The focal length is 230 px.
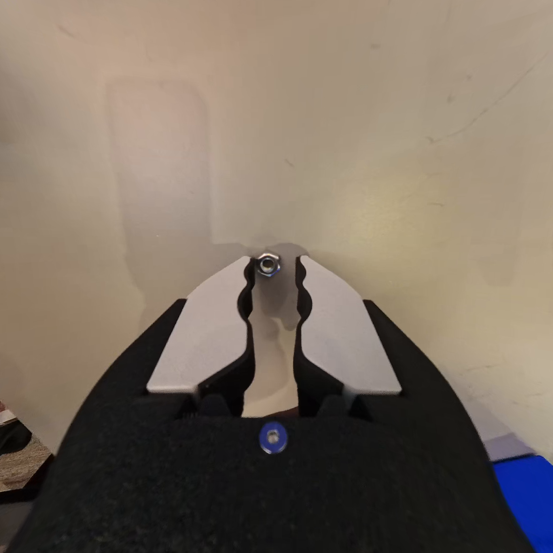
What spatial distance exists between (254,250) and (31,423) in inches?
10.06

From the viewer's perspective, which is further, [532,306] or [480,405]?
[480,405]

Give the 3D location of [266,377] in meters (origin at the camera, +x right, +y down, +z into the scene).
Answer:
(-0.008, 0.079, 0.181)

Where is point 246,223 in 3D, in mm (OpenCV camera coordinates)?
(-18, -31, 139)

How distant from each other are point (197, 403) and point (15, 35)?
0.603ft

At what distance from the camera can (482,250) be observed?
14.1cm

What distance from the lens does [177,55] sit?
0.362ft

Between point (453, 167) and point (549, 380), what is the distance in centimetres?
18.4

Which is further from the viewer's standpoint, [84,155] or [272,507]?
[84,155]

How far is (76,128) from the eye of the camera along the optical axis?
122mm

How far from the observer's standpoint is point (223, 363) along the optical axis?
6.9 centimetres

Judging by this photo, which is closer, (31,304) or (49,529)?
(49,529)

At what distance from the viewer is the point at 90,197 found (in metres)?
0.134

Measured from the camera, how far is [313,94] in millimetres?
115

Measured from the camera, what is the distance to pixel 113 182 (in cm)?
13.1

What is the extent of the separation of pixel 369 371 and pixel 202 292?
0.068 m

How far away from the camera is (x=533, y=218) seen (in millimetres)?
134
